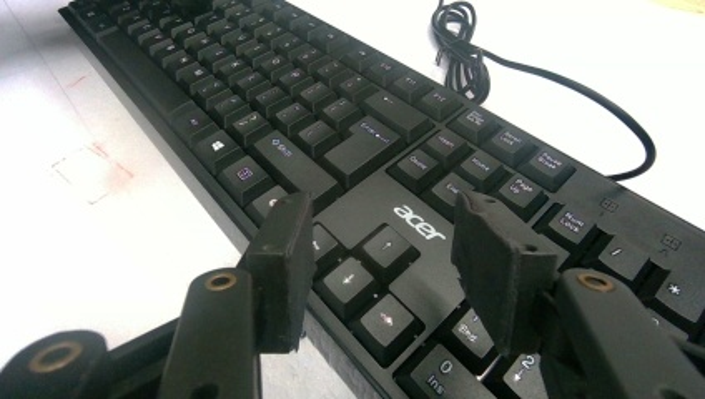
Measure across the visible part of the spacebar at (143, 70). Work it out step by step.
Physical size ≈ 1.7 cm
Edge pixels: (132, 82), (152, 62)
Size in the image = √((152 - 132)² + (82 - 62)²) = 28 px
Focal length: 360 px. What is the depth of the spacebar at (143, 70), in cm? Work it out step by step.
Distance from the camera = focal length × physical size / size in the image = 360 × 1.7 / 28 = 21.9 cm
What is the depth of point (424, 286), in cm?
12.6
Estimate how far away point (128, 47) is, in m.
0.228
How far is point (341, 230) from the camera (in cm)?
14.1
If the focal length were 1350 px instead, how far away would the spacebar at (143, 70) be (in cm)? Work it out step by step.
Distance from the camera = focal length × physical size / size in the image = 1350 × 1.7 / 28 = 82.0 cm
